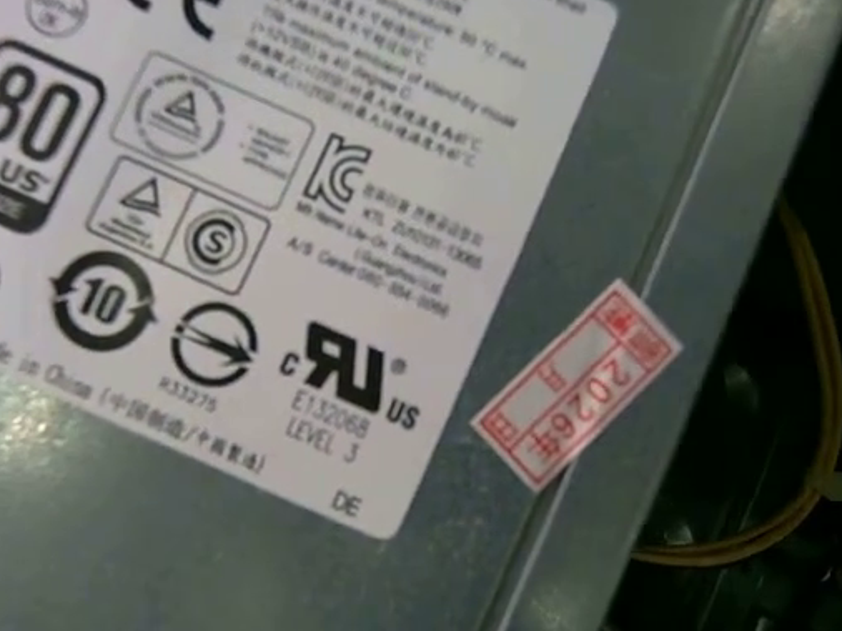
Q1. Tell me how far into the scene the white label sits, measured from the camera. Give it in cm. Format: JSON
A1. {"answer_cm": 4.7}

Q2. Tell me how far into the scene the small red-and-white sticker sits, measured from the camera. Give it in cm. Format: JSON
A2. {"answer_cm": 4.7}

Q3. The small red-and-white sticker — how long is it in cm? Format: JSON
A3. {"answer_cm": 1.5}

